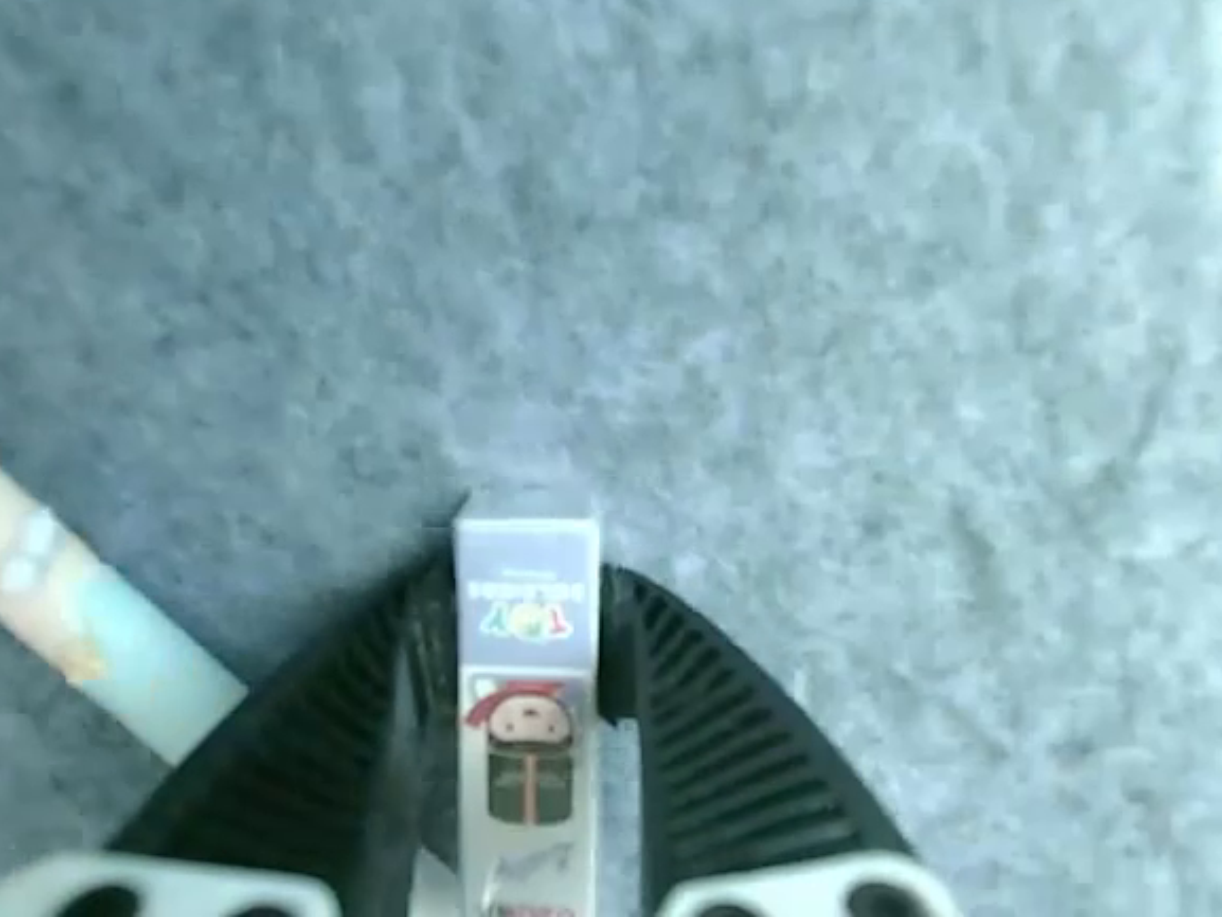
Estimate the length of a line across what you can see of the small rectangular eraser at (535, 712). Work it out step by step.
Physical size ≈ 1.6 cm
Opposite edges: (458, 712), (594, 712)
Apparent size = 594 − 458 = 136 px
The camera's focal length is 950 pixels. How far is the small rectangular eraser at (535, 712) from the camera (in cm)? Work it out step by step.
Distance from the camera = focal length × physical size ÷ apparent size = 950 × 1.6 ÷ 136 = 11.2 cm
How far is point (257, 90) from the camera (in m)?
0.101
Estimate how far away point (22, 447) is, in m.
0.114
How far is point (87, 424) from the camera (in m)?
0.113
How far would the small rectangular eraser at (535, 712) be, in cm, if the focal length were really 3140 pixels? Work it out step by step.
Distance from the camera = focal length × physical size ÷ apparent size = 3140 × 1.6 ÷ 136 = 36.9 cm
